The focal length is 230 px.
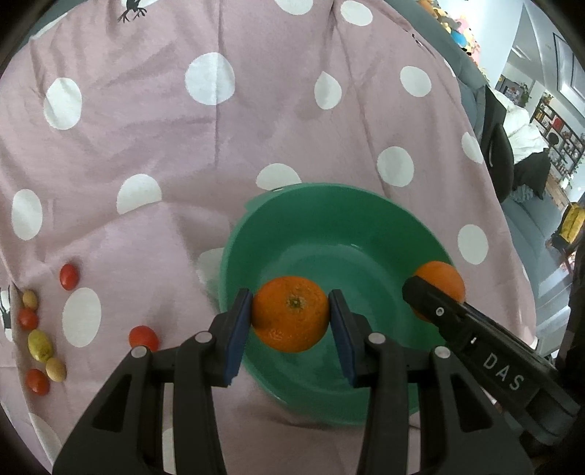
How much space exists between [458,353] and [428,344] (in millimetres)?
134

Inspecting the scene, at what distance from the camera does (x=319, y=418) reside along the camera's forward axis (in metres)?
0.09

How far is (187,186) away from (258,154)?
11.5 cm

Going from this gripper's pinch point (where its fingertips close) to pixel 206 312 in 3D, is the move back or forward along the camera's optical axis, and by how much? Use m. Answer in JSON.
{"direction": "forward", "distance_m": 0.033}

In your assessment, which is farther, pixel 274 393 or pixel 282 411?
pixel 282 411

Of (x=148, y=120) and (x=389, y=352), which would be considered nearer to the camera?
(x=389, y=352)

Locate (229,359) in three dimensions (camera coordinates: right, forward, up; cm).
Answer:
(-2.3, 7.1, -4.4)

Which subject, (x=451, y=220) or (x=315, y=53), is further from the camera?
(x=451, y=220)

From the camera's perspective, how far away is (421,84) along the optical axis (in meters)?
0.29

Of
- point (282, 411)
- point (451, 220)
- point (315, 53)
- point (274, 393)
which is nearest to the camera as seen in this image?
point (274, 393)

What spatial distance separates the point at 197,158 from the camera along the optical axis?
0.896 ft

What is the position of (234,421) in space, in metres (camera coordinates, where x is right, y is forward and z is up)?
(-0.044, 0.125, -0.139)

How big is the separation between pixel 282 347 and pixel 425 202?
334mm

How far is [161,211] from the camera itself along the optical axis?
0.22 meters

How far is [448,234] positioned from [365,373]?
1.129 ft

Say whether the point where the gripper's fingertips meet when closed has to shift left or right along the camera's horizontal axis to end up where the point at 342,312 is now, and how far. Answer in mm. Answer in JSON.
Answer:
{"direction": "right", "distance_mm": 23}

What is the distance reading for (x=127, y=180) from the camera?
237 millimetres

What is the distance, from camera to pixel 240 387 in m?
0.14

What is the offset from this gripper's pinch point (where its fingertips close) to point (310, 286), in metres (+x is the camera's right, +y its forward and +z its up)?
(0.009, -0.019, 0.011)

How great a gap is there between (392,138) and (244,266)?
12.67 inches

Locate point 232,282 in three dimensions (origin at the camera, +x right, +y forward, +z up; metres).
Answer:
(-0.041, 0.146, -0.029)

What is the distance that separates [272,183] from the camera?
12.68 inches

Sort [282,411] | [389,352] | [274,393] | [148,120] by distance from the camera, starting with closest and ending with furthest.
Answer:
1. [389,352]
2. [274,393]
3. [282,411]
4. [148,120]

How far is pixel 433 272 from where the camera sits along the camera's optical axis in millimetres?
132

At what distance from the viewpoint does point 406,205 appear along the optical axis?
0.33 metres

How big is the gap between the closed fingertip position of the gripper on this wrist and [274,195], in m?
0.09

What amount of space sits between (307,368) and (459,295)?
0.436 feet
